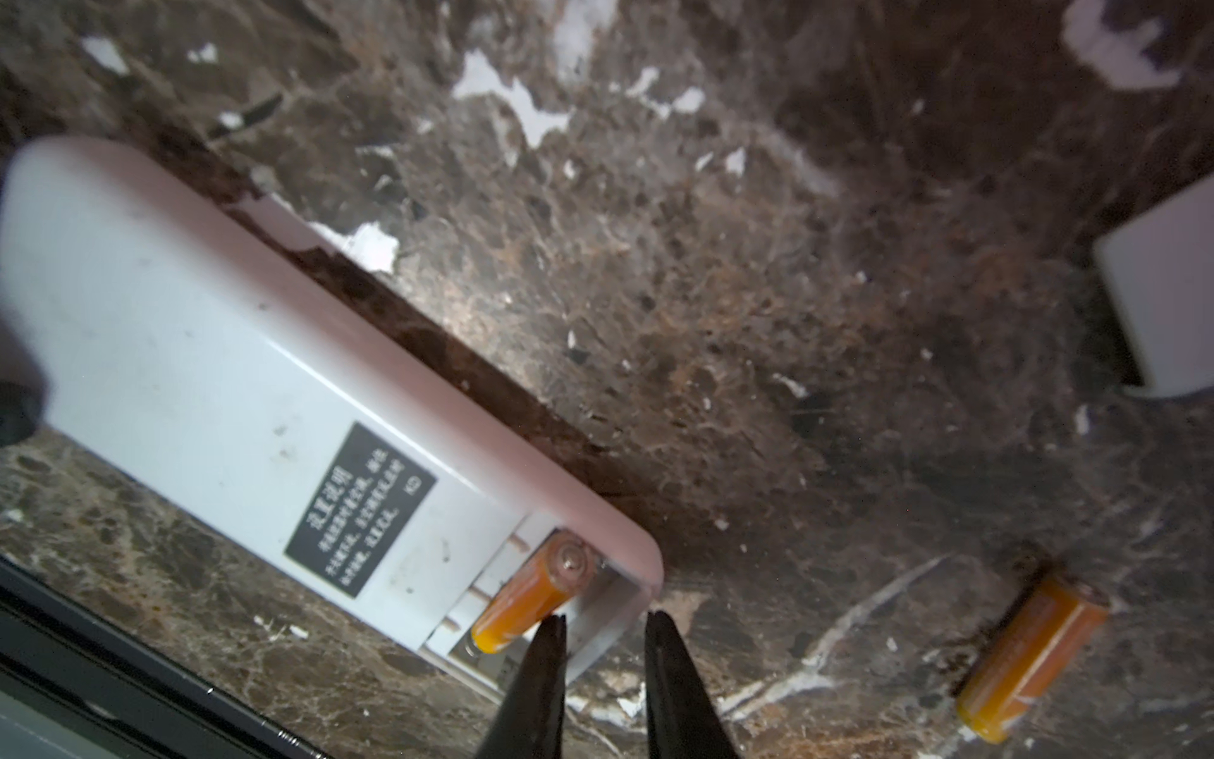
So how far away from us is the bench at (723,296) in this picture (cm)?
8.1 centimetres
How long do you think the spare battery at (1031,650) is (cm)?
4.4 centimetres
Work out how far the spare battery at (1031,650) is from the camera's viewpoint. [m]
0.096 metres
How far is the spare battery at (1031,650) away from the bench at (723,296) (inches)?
4.1 inches
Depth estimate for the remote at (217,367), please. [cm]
7.4 centimetres
